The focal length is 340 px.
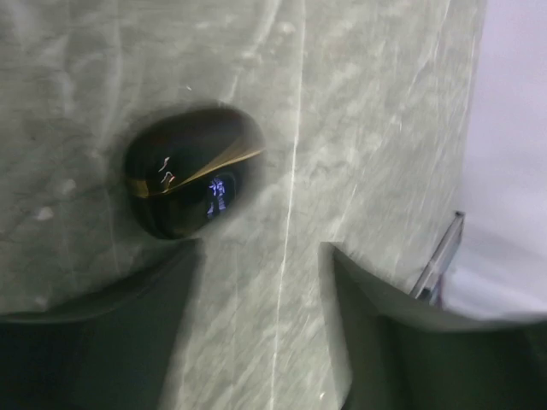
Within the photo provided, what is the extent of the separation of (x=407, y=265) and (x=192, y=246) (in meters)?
0.371

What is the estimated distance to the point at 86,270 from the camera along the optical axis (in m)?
0.117

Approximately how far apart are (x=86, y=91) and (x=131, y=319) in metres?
0.071

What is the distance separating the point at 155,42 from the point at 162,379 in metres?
0.110

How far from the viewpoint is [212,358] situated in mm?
182

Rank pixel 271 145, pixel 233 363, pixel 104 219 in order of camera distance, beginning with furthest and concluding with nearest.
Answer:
pixel 233 363 > pixel 271 145 > pixel 104 219

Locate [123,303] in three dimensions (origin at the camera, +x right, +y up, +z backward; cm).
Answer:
(-3.5, -2.2, -7.7)

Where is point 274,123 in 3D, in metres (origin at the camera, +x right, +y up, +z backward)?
(0.001, 0.043, -0.172)

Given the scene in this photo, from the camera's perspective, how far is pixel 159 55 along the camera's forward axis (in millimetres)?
117

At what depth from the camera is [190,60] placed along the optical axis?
126 mm

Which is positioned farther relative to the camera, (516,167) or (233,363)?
(516,167)

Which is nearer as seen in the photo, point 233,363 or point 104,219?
point 104,219

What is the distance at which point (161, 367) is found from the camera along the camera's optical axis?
0.322 ft

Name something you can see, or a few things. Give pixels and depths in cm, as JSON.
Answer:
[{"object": "charging case", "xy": [192, 173], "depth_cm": 10.8}]

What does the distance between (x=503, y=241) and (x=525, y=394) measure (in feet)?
2.339

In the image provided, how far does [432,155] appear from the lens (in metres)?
0.400

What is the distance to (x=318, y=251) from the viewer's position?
242mm

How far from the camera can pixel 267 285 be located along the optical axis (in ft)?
0.670
